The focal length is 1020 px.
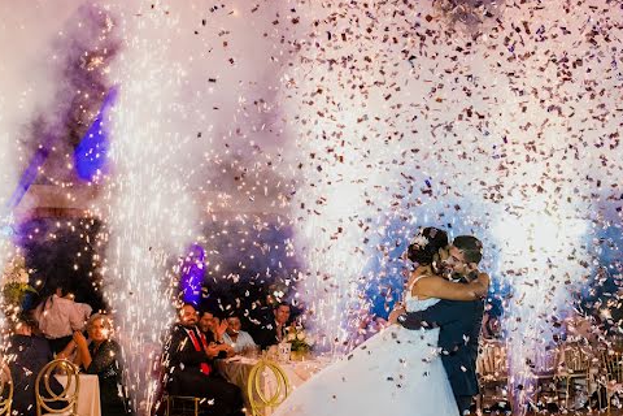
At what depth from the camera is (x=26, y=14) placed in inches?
361

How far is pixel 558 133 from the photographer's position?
453 inches

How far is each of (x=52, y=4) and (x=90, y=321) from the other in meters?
2.84

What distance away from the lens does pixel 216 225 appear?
15.0 meters

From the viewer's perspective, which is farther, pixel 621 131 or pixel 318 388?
pixel 621 131

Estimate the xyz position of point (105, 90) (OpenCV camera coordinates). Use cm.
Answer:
(-295, -169, 1471)

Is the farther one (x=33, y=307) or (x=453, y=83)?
(x=33, y=307)

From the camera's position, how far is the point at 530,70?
10426 millimetres

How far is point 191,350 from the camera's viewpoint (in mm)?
9511

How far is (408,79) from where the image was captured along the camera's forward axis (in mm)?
10795

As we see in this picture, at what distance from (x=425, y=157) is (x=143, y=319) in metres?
5.17

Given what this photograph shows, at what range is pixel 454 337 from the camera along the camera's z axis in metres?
5.35

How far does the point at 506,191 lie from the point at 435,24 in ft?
11.1

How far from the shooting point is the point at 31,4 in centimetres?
890

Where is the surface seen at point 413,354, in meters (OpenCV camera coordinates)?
(0.53, 0.76, 5.36)

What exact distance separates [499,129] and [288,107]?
2808 mm

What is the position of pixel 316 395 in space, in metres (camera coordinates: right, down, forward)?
(0.02, 0.99, 5.43)

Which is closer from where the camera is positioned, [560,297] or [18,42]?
[18,42]

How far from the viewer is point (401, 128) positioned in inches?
470

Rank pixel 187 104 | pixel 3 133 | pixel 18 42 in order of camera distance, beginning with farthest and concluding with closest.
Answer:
pixel 3 133
pixel 187 104
pixel 18 42

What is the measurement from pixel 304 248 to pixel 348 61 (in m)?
5.14

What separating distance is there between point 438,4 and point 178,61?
19.9 ft

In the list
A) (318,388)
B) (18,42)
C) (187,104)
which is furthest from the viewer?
(187,104)
